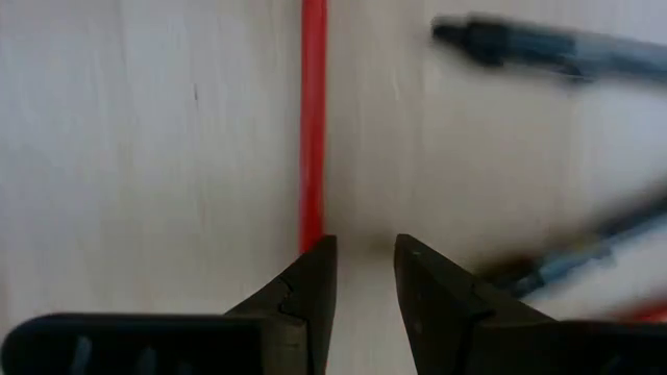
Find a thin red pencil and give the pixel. <312, 124>
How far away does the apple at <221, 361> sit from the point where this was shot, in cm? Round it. This image doesn't seem to have an apple in it.
